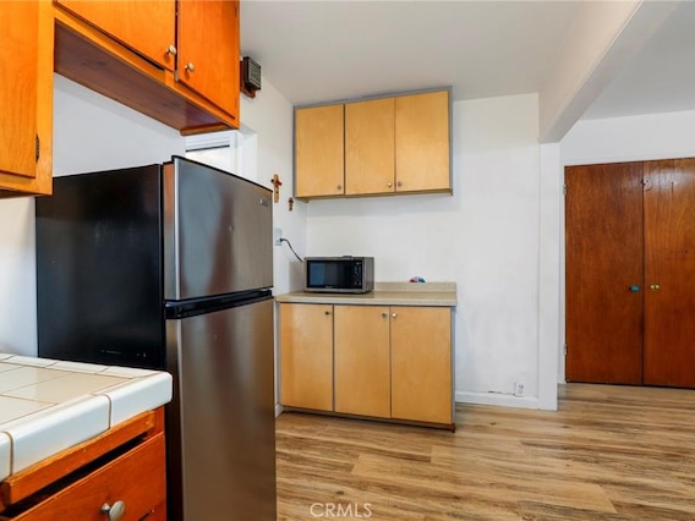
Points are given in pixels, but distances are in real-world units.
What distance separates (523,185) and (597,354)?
1812 mm

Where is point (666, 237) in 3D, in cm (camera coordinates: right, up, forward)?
(277, 20, 348)

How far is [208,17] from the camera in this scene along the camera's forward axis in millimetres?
1394

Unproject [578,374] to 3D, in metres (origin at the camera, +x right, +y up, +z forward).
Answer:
(2.11, -1.05, 3.64)

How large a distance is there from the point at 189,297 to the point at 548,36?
2357 millimetres

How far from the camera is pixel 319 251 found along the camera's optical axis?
3303mm

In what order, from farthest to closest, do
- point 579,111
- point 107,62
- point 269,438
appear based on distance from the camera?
point 579,111 → point 269,438 → point 107,62

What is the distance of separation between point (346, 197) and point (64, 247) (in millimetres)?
2248

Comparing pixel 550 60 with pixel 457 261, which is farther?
pixel 457 261

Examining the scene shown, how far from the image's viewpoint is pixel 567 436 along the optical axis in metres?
2.50

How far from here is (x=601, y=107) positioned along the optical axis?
10.6ft

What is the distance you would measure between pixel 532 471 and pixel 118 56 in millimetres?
2556

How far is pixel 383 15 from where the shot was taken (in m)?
1.95

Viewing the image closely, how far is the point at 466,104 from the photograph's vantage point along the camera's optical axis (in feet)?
10.1

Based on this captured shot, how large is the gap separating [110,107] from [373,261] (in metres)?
2.16

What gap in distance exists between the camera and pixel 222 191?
45.7 inches

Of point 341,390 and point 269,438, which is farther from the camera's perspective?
point 341,390

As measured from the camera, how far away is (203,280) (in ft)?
3.51

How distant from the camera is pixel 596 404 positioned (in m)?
3.09

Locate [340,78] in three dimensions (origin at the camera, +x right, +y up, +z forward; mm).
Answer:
(-51, 1245, 2639)

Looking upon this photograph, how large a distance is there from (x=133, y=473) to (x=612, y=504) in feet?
6.79

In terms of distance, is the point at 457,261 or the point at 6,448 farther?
the point at 457,261

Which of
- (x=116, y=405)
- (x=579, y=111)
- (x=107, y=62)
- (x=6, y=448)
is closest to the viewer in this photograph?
(x=6, y=448)
